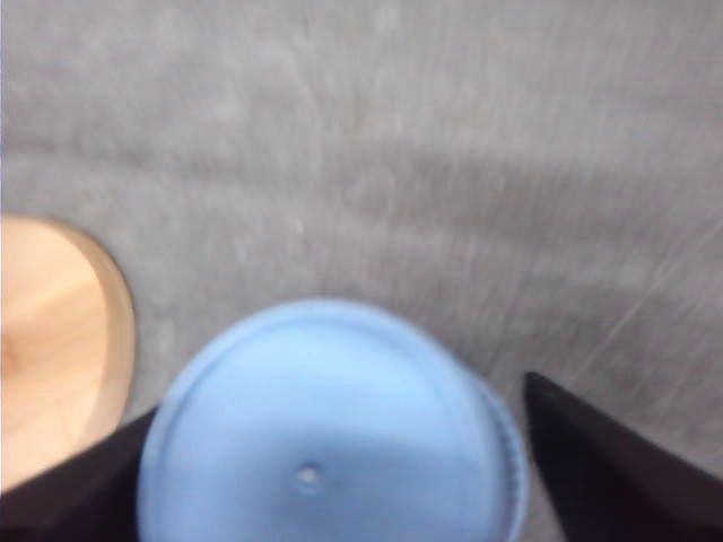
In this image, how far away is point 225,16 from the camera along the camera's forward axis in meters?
0.273

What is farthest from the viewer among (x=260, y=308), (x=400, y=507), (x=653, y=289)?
(x=260, y=308)

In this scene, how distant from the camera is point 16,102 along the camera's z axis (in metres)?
0.277

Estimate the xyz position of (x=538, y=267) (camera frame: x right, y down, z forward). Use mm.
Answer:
(63, -1, 194)

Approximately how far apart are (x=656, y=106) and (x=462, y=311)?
118 mm

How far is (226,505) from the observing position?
78 mm

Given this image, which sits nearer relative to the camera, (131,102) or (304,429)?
(304,429)

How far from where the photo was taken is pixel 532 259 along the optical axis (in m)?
0.196

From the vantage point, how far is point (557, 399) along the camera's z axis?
0.360ft

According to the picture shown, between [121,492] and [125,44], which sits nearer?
[121,492]

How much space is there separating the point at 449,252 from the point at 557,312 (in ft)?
0.151

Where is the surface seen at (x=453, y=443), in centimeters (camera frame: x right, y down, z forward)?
(1.2, 2.6, 7.6)

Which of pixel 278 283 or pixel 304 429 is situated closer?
pixel 304 429

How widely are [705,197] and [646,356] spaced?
67 mm

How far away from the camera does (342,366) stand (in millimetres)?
82

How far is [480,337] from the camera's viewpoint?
188 millimetres

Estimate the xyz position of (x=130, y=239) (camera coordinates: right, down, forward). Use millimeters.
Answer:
(-109, -13, 232)

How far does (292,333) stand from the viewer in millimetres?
86

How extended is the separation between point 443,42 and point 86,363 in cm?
20.8

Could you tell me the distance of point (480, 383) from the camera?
183mm

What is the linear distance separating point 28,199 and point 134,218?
0.203 ft

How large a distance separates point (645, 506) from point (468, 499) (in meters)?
0.028

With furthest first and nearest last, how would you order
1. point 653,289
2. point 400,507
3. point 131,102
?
point 131,102
point 653,289
point 400,507
